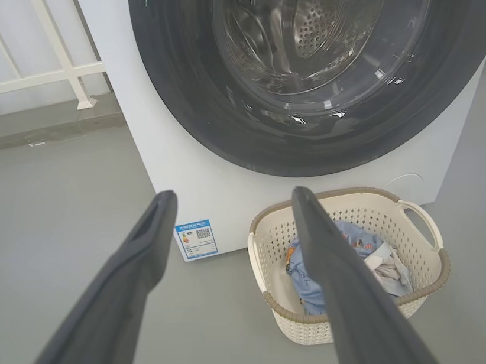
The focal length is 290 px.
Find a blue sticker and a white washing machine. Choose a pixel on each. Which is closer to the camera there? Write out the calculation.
Blue sticker: pixel (194, 233), depth: about 54.4 cm
White washing machine: pixel (291, 46), depth: about 45.1 cm
Compare the depths: 45.1 < 54.4
Answer: white washing machine
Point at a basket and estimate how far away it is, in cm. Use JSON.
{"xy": [365, 206], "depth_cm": 55.5}
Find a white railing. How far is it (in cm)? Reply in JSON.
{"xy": [70, 72], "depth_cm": 103.3}
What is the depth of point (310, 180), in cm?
52.7
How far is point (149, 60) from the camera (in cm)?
33.6
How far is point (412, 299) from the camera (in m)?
0.375
